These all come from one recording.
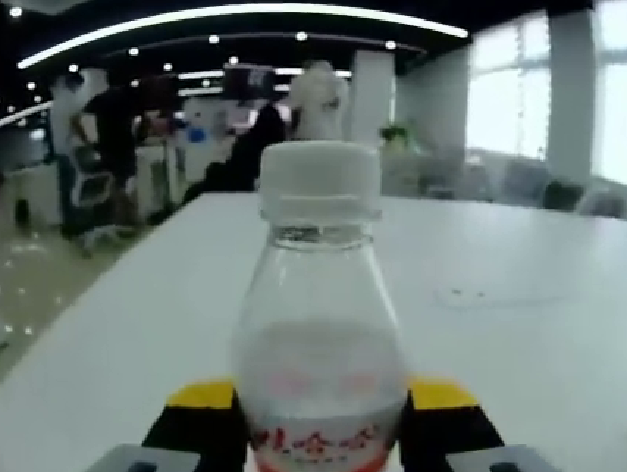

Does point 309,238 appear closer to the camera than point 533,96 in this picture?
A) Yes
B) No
A

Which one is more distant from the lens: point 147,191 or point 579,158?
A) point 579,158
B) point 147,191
B

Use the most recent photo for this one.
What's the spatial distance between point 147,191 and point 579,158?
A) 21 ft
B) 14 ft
B

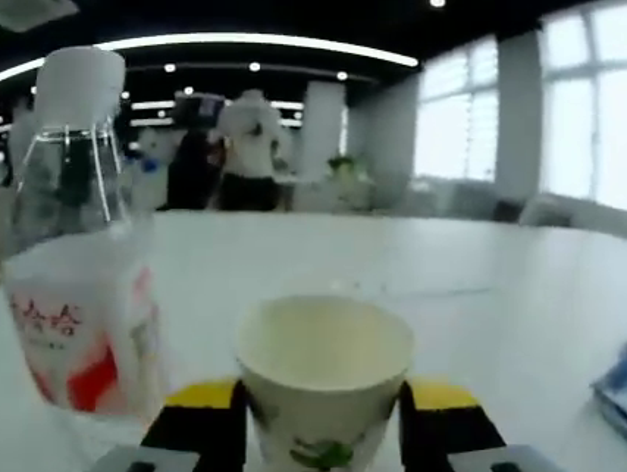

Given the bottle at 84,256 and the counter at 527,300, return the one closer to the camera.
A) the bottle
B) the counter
A

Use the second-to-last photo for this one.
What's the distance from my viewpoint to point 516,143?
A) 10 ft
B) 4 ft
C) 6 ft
A

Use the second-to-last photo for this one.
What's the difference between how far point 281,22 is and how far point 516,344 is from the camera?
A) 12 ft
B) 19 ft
A

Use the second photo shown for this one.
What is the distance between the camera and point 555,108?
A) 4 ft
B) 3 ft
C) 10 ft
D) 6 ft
D

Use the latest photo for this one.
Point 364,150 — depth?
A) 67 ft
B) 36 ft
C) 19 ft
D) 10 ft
C

